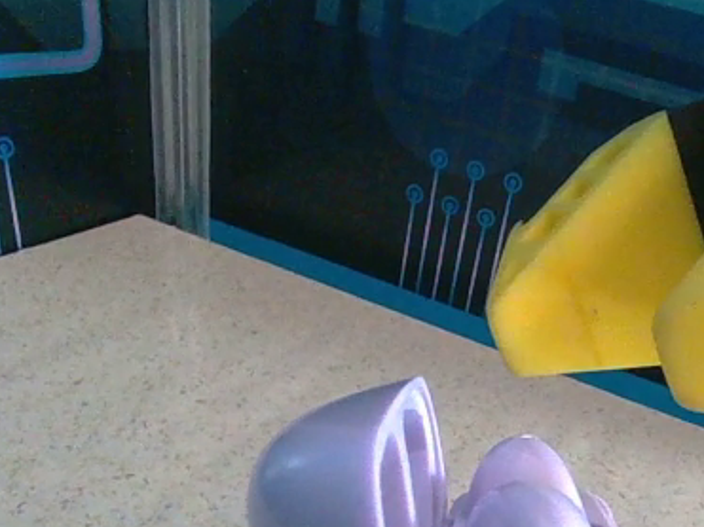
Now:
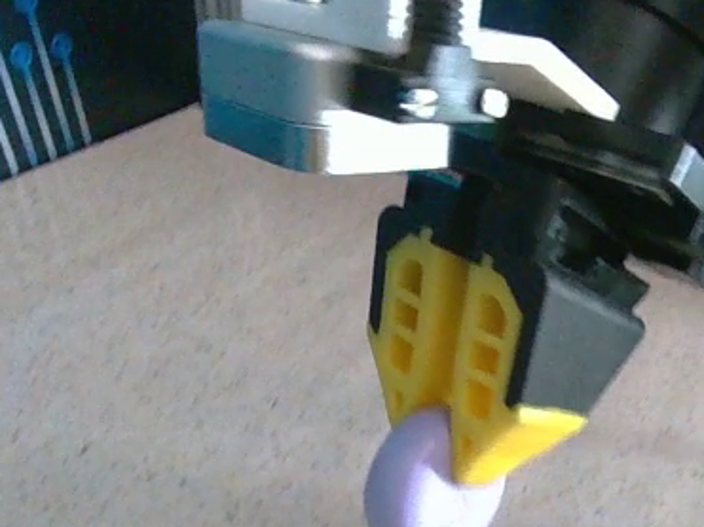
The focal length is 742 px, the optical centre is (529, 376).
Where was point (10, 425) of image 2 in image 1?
out of view
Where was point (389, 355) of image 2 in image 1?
moved
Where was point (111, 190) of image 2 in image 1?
[38, 296]
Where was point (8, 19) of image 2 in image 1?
out of view
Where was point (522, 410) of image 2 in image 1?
moved
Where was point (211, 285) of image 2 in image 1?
[139, 404]
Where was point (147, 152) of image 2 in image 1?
[82, 259]
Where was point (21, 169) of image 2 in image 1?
out of view
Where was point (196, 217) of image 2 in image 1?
[129, 329]
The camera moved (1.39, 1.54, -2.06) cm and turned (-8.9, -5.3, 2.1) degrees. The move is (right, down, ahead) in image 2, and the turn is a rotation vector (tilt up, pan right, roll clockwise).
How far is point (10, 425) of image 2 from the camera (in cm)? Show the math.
Match in image 1: out of view, so can't triangulate
Depth by eye ≈ 40.9 cm
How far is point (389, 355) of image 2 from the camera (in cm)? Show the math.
Match in image 1: it moved, so can't triangulate
Depth by eye ≈ 21.8 cm
